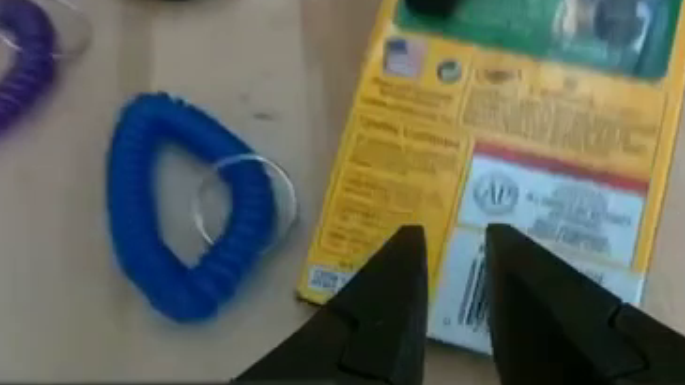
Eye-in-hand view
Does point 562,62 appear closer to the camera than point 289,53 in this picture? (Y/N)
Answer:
Y.
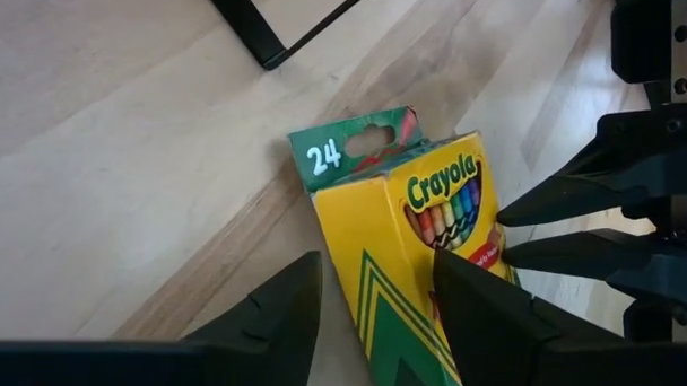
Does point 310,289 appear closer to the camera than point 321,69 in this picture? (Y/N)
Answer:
Y.
